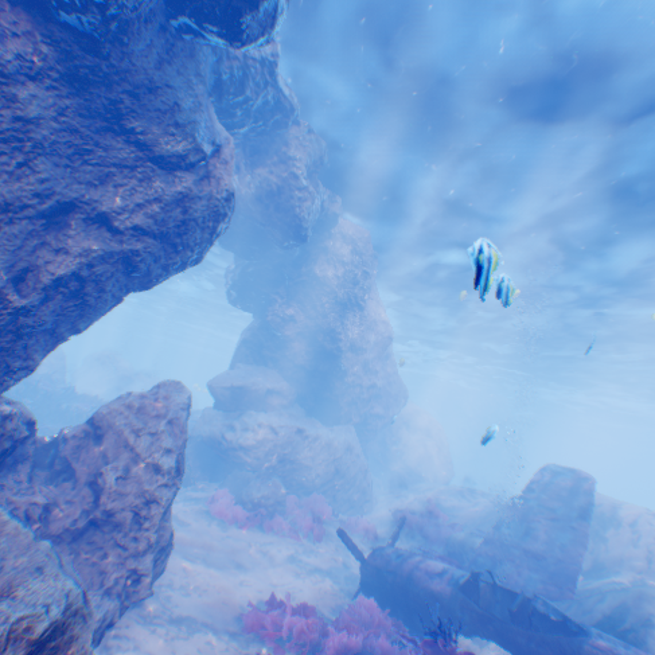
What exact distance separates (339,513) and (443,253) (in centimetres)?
1298

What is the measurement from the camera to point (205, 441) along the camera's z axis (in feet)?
57.6

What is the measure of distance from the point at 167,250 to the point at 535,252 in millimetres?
16129

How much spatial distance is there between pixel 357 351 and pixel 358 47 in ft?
40.9

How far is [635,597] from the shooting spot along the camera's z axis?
8004 millimetres

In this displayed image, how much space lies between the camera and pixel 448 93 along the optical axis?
1144 cm

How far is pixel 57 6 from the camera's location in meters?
5.49

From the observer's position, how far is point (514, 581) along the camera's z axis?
10.7 meters

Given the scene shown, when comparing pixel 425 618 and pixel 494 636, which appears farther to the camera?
pixel 425 618

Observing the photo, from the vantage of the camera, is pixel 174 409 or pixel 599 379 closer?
pixel 174 409

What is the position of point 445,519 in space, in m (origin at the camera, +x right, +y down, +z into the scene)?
(5.03, 8.06, 18.43)

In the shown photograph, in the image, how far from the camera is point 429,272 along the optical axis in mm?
23543

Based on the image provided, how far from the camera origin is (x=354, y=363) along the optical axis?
795 inches

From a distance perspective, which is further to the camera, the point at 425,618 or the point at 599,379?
the point at 599,379

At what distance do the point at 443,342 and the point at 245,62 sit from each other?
3133cm

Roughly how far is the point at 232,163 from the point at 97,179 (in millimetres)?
2716

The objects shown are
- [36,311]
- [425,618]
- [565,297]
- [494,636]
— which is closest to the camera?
[36,311]

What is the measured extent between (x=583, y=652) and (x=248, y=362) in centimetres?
1672

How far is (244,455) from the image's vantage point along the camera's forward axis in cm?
1679

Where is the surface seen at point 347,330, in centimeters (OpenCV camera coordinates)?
(95, 7, 1957)

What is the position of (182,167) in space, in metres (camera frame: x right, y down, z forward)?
(-2.63, -2.93, 7.79)

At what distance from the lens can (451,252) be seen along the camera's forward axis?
20.6 metres

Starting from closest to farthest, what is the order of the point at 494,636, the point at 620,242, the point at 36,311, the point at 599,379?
1. the point at 36,311
2. the point at 494,636
3. the point at 620,242
4. the point at 599,379
